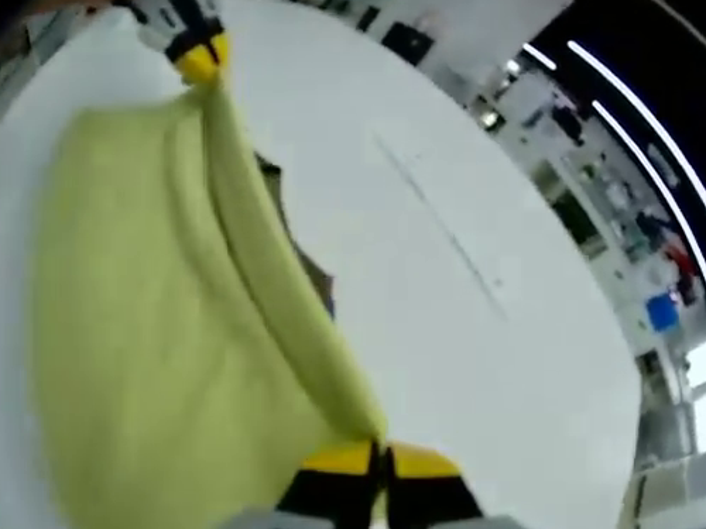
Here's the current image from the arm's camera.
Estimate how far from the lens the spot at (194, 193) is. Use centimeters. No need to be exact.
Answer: 18cm
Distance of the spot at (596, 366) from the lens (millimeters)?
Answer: 370mm
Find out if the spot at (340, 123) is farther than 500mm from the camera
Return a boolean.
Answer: False
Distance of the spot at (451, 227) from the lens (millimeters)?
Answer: 344mm
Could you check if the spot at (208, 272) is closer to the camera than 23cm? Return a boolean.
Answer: True
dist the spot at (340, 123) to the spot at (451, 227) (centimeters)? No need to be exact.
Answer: 20cm
